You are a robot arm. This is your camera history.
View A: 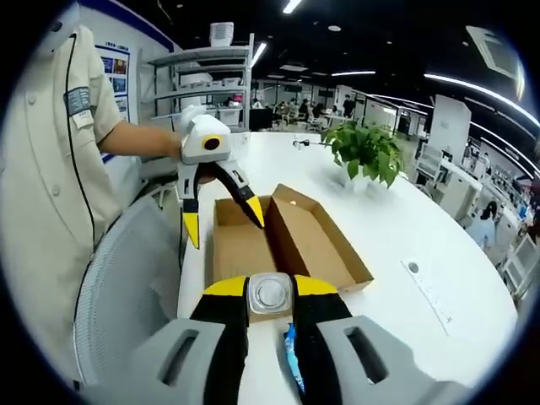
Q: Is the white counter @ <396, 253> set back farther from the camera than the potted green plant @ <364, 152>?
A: No.
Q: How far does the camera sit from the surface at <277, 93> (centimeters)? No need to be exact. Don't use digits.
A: Five hundred sixty-seven centimetres.
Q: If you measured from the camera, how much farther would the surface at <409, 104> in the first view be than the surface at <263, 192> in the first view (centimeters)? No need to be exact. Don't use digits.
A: Three hundred forty-four centimetres.
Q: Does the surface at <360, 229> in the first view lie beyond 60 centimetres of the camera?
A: No.
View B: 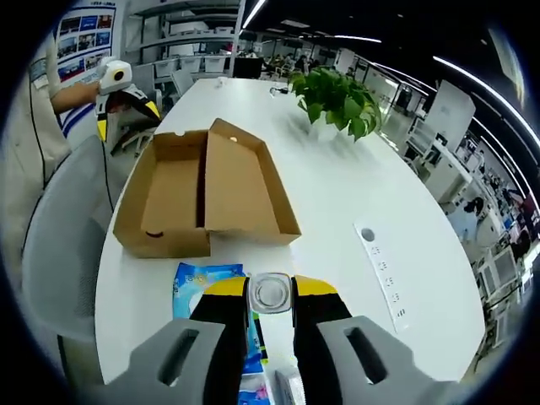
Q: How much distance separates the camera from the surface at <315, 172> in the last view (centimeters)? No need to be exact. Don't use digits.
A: Fifty-one centimetres.
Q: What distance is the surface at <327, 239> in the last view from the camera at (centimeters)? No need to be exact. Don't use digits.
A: Thirty-five centimetres.
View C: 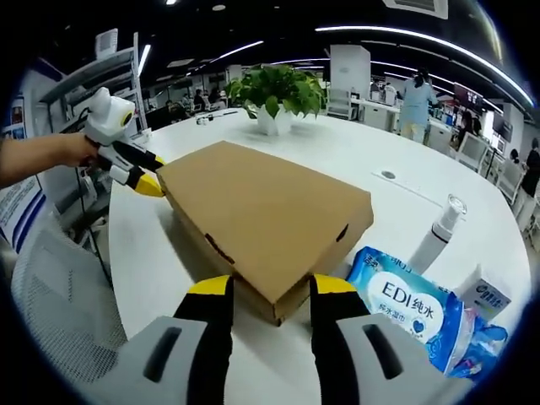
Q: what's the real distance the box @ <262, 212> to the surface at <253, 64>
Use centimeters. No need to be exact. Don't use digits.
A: Seven hundred eighteen centimetres.
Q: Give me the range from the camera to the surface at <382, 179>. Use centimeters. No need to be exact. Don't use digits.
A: Thirty-seven centimetres.
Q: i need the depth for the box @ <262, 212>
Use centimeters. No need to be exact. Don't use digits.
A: Fifteen centimetres.
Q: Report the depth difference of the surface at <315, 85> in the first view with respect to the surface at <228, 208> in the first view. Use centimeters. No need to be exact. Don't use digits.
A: Five hundred eight centimetres.
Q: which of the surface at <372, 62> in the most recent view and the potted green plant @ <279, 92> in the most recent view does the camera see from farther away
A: The surface at <372, 62> in the most recent view.
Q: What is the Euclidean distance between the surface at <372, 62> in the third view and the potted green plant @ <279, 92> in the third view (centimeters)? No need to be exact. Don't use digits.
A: Six hundred fifty-four centimetres.
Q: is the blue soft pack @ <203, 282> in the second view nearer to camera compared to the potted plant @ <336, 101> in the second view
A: Yes.
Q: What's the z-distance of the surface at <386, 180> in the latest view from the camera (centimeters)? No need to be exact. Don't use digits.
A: Thirty-six centimetres.
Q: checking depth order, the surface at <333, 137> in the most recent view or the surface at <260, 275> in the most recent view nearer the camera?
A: The surface at <260, 275> in the most recent view.
